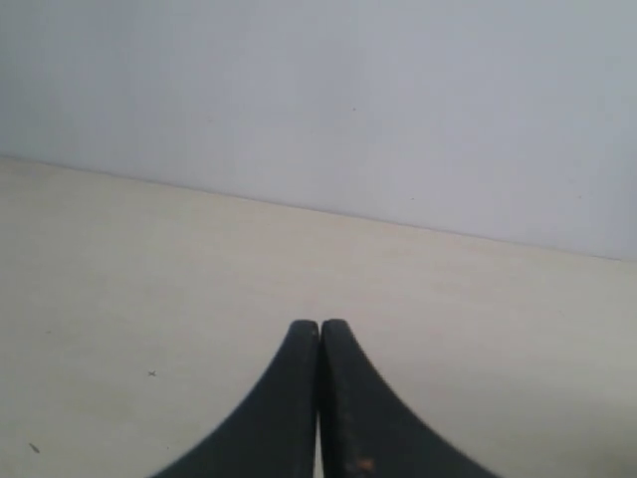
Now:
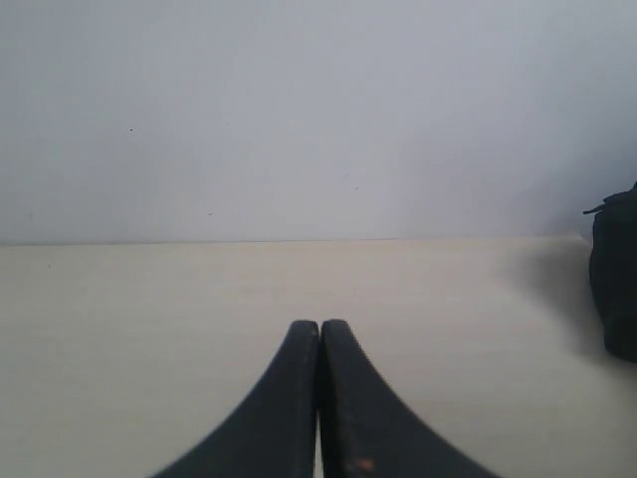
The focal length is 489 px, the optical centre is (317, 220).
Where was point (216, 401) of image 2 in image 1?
[410, 395]
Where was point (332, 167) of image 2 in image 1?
[558, 170]
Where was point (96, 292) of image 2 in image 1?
[308, 257]
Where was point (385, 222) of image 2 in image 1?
[610, 237]
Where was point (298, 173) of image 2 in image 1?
[516, 171]
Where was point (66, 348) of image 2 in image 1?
[284, 306]
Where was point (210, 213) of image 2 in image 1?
[415, 198]
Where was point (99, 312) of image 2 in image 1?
[310, 277]
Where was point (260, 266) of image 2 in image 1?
[459, 261]
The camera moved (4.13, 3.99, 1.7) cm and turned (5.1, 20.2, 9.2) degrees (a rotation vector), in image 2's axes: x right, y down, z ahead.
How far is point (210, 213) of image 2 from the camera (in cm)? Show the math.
Match in image 1: (415, 198)
Lens distortion: small
Corrected for the turn = (415, 198) rotated by (-5.1, -20.2, -9.2) degrees = (240, 240)
Shift in x = 240 − 210 = 30 px
Pixels from centre = 240 − 317 = -77 px
Depth = (focal length × move right − pixels from centre × move ahead) ÷ shift = (489 × 4.13 − (-77) × 1.7) ÷ 30 = (2019.57 − (-130.9)) ÷ 30 = 2150.47 ÷ 30 = 71.7 cm
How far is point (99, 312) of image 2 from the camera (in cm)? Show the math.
Match in image 1: (310, 277)
Lens distortion: small
Corrected for the turn = (310, 277) rotated by (-5.1, -20.2, -9.2) degrees = (142, 343)
Shift in x = 142 − 99 = 43 px
Pixels from centre = 142 − 317 = -175 px
Depth = (focal length × move right − pixels from centre × move ahead) ÷ shift = (489 × 4.13 − (-175) × 1.7) ÷ 43 = (2019.57 − (-297.5)) ÷ 43 = 2317.07 ÷ 43 = 53.9 cm
